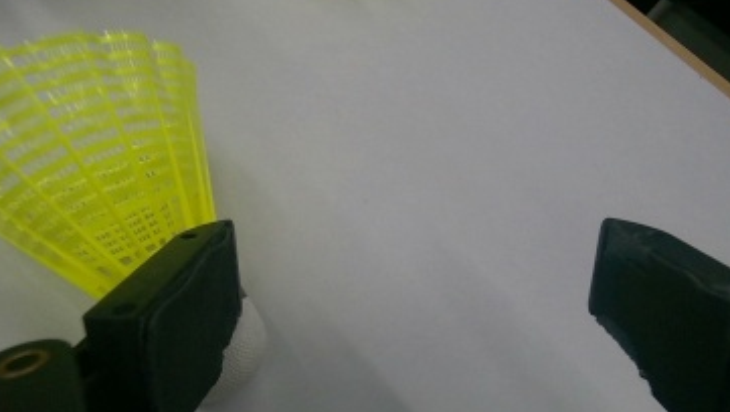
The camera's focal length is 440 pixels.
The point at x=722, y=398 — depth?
approximately 6.3 cm
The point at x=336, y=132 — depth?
approximately 18.1 cm
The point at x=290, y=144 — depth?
approximately 17.0 cm
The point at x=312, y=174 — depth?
approximately 16.5 cm
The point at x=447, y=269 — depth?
approximately 16.1 cm
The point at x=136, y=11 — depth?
approximately 18.3 cm
